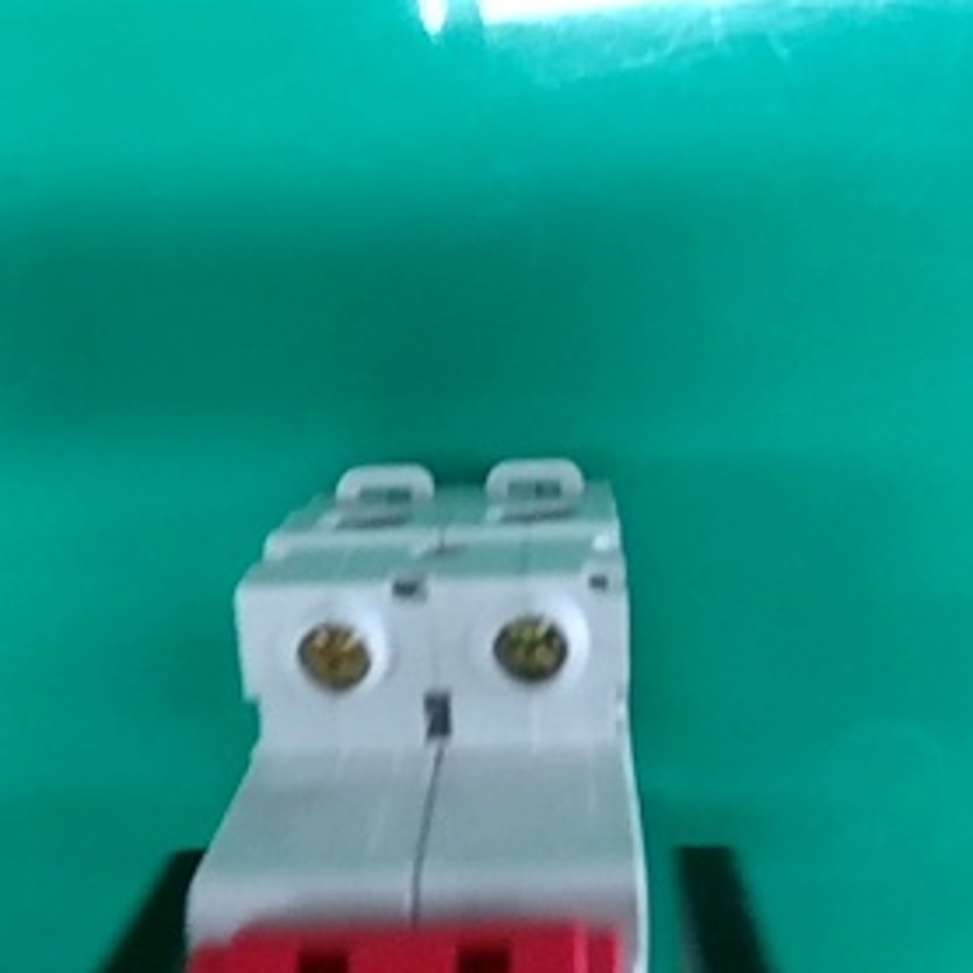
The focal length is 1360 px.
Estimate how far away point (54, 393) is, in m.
0.162
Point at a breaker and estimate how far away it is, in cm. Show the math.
Pixel: (418, 901)
Edges: (208, 857), (642, 857)
Span in the image = 642 - 208 = 434 px
True span ≈ 3.6 cm
Distance from the camera = focal length * true span / span in the image = 1360 * 3.6 / 434 = 11.3 cm
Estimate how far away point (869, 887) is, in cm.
17.4
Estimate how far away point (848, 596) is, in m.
0.166
